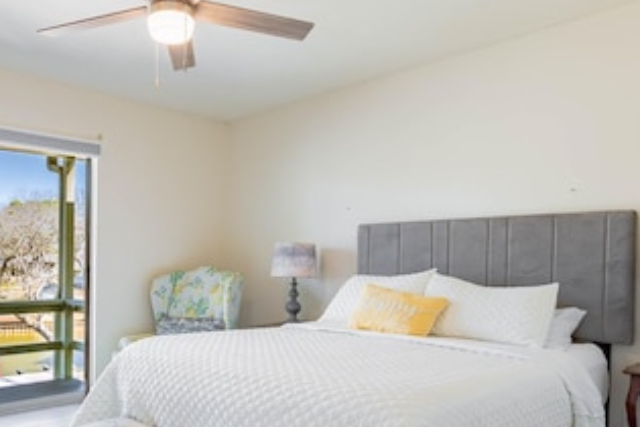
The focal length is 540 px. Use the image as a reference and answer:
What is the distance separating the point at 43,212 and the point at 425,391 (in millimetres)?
3898

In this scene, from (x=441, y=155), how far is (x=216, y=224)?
88.5 inches

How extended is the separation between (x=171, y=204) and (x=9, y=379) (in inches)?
84.9

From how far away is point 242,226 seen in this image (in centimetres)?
506

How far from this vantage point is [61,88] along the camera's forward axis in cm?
398

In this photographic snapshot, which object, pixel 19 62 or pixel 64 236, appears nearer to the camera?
pixel 19 62

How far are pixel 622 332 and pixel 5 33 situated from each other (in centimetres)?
380

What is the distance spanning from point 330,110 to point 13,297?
10.3 feet

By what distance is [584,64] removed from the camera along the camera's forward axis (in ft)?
11.0

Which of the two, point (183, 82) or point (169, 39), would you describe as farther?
point (183, 82)

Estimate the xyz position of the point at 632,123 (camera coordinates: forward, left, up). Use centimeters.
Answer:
(320, -155, 44)

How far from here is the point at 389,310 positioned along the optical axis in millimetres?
3125

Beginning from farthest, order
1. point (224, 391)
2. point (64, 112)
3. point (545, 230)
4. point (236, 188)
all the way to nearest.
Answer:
point (236, 188)
point (64, 112)
point (545, 230)
point (224, 391)

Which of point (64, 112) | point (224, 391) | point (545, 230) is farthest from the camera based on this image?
point (64, 112)

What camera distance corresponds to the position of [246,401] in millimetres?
1891

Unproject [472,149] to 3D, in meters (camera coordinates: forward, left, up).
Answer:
(3.72, -0.91, 0.38)

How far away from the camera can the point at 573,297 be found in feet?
10.4

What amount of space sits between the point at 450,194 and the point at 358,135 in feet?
2.91

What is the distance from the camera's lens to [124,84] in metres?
4.07

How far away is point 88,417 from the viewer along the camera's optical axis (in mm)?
2426

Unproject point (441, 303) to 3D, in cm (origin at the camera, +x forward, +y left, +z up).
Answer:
(310, -63, -51)

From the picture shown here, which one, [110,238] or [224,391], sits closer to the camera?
[224,391]

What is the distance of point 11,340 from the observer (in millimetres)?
4268
